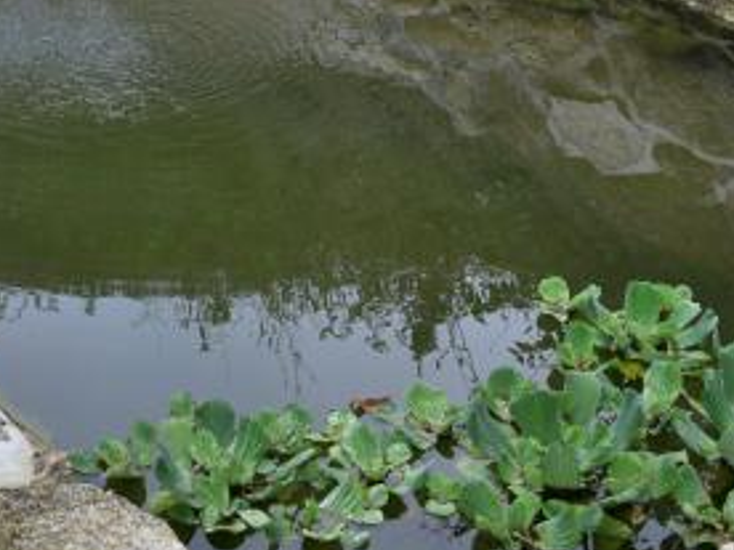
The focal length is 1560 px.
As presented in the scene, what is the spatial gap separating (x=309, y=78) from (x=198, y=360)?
1422 millimetres

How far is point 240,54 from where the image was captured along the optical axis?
4.48m

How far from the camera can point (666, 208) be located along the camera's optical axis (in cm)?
386

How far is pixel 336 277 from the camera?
11.3 feet

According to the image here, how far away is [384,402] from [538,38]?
6.84 ft

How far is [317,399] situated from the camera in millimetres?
3062

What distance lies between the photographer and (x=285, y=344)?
3.22m

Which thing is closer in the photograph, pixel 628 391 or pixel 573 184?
pixel 628 391

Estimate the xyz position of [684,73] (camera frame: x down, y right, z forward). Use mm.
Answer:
(-598, 936, 4633)

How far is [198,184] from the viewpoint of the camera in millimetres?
3739

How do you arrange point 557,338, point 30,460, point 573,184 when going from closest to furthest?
1. point 30,460
2. point 557,338
3. point 573,184

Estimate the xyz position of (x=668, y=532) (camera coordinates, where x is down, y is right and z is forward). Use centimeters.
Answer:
(44, 52, 275)

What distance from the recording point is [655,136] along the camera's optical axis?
13.9 feet

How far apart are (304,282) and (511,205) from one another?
0.65 m

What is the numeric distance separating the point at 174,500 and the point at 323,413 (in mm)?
436

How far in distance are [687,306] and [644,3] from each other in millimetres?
2137

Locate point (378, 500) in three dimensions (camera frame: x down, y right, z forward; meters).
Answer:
(0.39, 0.02, 2.72)

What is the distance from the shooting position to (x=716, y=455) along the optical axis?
2863 millimetres

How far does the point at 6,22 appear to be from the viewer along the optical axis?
457cm

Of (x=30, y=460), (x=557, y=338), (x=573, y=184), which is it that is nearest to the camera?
(x=30, y=460)

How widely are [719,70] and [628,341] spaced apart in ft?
5.61

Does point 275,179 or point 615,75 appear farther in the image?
point 615,75

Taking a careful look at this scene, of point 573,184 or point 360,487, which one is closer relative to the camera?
point 360,487
